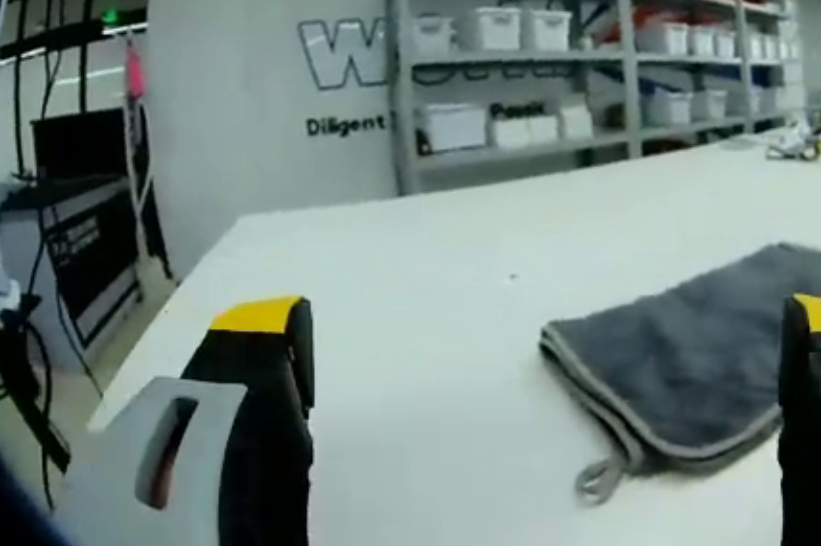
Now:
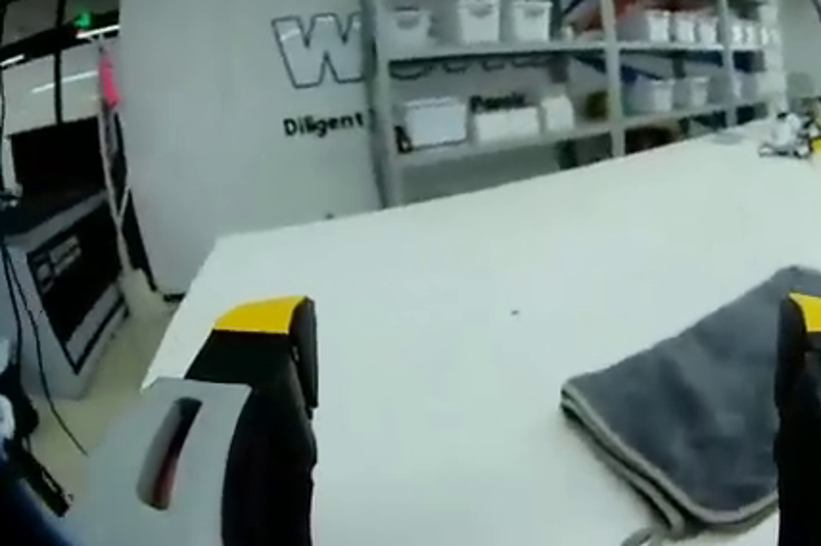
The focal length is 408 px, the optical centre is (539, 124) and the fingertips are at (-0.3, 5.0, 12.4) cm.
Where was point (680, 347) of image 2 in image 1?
[661, 303]
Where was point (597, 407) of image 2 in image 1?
[573, 346]
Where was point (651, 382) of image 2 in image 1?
[629, 329]
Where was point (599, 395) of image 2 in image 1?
[576, 337]
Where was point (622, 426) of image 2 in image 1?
[595, 363]
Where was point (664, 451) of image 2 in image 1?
[633, 387]
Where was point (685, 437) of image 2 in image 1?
[657, 377]
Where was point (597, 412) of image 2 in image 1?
[572, 351]
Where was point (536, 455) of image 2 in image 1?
[511, 388]
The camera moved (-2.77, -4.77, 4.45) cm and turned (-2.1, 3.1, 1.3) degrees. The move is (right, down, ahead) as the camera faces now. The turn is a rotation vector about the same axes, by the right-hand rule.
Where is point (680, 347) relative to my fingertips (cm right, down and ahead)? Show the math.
Match in image 1: (661, 303)
Lens distortion: too large to triangulate
Depth ≈ 30.7 cm
Right of the camera ≈ 12.4 cm
Down from the camera ≈ 19.8 cm
From the fingertips = (right, down, depth) − fingertips = (12.4, 19.8, 30.7) − (-0.3, 5.0, 12.4) = (12.7, 14.8, 18.3) cm
Is that point where the fingertips would close? no
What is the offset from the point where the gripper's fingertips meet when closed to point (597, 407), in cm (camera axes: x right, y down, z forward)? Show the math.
Match in image 1: (573, 346)
Lens distortion: too large to triangulate
Depth ≈ 24.9 cm
Right of the camera ≈ 4.3 cm
Down from the camera ≈ 21.1 cm
From the fingertips = (right, down, depth) − fingertips = (4.3, 21.1, 24.9) − (-0.3, 5.0, 12.4) = (4.6, 16.1, 12.5) cm
Is that point where the fingertips would close? no
